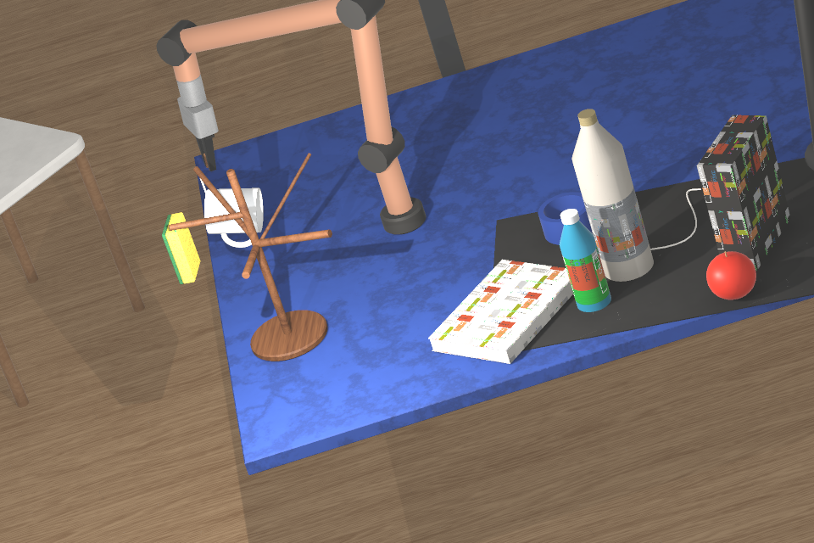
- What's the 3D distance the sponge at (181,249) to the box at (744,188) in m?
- 0.97 m
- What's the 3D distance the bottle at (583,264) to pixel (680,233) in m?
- 0.26 m
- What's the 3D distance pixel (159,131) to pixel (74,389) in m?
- 1.14 m
